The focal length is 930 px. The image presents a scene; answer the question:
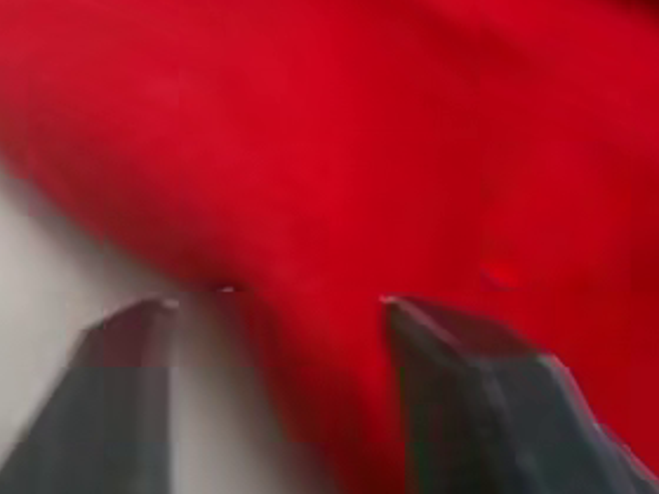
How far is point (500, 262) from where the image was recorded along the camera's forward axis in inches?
5.12

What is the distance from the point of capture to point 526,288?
0.128 m

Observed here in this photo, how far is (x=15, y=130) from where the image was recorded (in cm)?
13.1

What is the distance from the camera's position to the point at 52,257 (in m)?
0.122

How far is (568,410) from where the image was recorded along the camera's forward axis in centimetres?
7.2

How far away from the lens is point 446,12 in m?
0.171

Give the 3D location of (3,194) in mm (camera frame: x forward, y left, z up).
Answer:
(130, 47, 8)

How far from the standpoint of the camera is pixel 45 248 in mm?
123

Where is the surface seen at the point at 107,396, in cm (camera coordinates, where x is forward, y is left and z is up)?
(7.2, 1.8, -1.2)

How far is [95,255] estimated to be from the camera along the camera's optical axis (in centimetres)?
12.1

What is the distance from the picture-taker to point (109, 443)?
2.65 inches

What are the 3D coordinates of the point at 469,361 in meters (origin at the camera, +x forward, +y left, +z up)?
(0.076, -0.011, -0.009)
